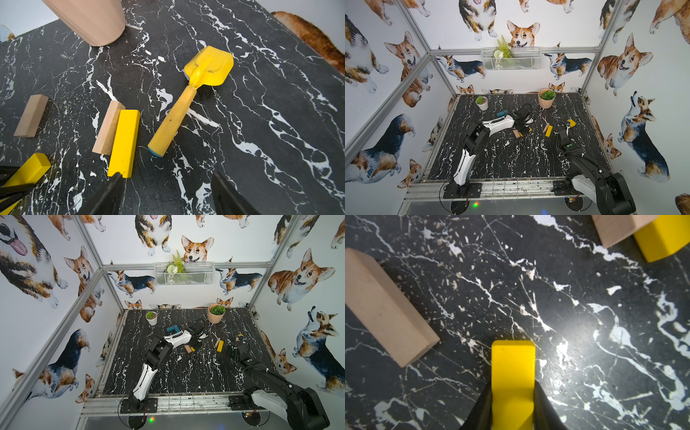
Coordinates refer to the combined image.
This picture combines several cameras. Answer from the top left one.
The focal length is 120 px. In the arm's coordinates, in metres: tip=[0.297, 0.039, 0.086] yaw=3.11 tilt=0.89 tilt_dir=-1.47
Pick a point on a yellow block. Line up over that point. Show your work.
Yellow block: at (124, 143)
Spot straight below the gripper: (176, 172)
Offset right in the picture ≈ -0.074 m
Offset up in the picture ≈ 0.035 m
Picture right, in the arm's axes = (cos(yaw), sin(yaw)) = (cos(3.11), sin(3.11)) = (-1.000, 0.032)
Picture up, in the arm's axes = (-sin(yaw), cos(yaw)) = (-0.032, -1.000)
Move = offset right × picture right + offset up × picture up = -0.074 × (-1.000, 0.032) + 0.035 × (-0.032, -1.000) = (0.073, -0.037) m
Target = tip + move = (0.297, 0.039) + (0.073, -0.037) = (0.370, 0.002) m
Length of the move = √(0.073² + (-0.037)²) = 0.082 m
Already lined up (within 0.02 m)? 0.082 ≥ 0.02, so no
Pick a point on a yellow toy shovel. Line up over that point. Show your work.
Yellow toy shovel: at (188, 99)
Spot straight below the gripper: (176, 172)
Offset right in the picture ≈ 0.021 m
Offset up in the picture ≈ 0.089 m
Picture right, in the arm's axes = (cos(yaw), sin(yaw)) = (cos(3.11), sin(3.11)) = (-1.000, 0.032)
Picture up, in the arm's axes = (-sin(yaw), cos(yaw)) = (-0.032, -1.000)
Move = offset right × picture right + offset up × picture up = 0.021 × (-1.000, 0.032) + 0.089 × (-0.032, -1.000) = (-0.024, -0.088) m
Target = tip + move = (0.297, 0.039) + (-0.024, -0.088) = (0.273, -0.049) m
Length of the move = √((-0.024)² + (-0.088)²) = 0.091 m
Already lined up (within 0.02 m)? 0.091 ≥ 0.02, so no
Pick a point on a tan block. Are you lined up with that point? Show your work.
Tan block: at (109, 128)
Spot straight below the gripper: (176, 172)
Offset right in the picture ≈ -0.096 m
Offset up in the picture ≈ 0.054 m
Picture right, in the arm's axes = (cos(yaw), sin(yaw)) = (cos(3.11), sin(3.11)) = (-1.000, 0.032)
Picture up, in the arm's axes = (-sin(yaw), cos(yaw)) = (-0.032, -1.000)
Move = offset right × picture right + offset up × picture up = -0.096 × (-1.000, 0.032) + 0.054 × (-0.032, -1.000) = (0.094, -0.057) m
Target = tip + move = (0.297, 0.039) + (0.094, -0.057) = (0.391, -0.018) m
Length of the move = √(0.094² + (-0.057)²) = 0.110 m
Lined up (within 0.02 m)? 0.110 ≥ 0.02, so no
